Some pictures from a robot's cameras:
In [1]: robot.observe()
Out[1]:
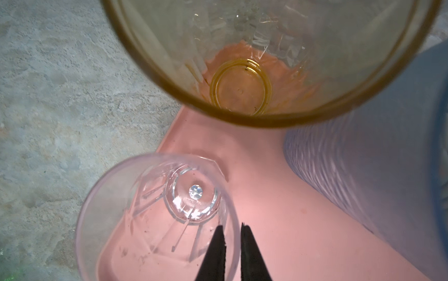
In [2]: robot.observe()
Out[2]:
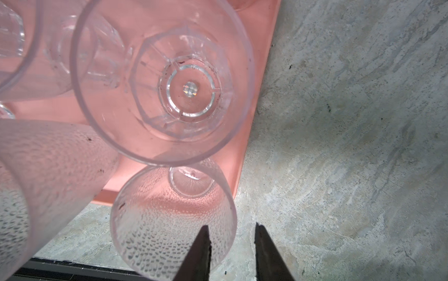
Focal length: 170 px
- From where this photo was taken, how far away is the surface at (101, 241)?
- Approximately 195 millimetres
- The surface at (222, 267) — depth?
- Approximately 208 millimetres
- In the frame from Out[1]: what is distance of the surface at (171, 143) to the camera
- Approximately 178 millimetres
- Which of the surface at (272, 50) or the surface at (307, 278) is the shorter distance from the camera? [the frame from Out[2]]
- The surface at (272, 50)
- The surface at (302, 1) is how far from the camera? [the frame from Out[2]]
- Approximately 168 millimetres
